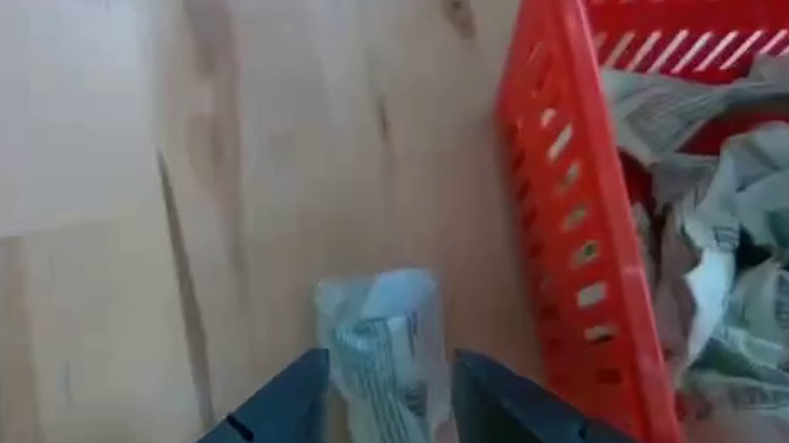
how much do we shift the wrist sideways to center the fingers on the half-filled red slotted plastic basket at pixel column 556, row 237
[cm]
2.9 right

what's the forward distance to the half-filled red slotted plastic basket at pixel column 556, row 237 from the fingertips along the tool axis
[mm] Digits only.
7

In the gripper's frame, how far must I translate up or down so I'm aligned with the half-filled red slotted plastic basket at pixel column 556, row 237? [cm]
2.7 up

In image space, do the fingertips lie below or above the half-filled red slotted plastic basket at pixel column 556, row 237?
below

